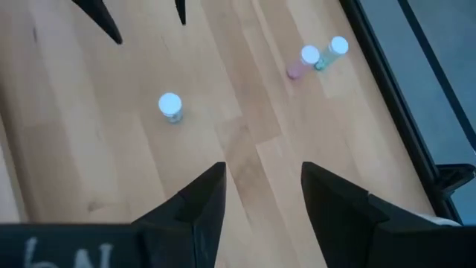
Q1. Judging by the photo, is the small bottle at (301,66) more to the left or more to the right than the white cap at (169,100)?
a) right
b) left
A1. a)

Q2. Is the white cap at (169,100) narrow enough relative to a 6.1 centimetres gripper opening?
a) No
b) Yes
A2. b)

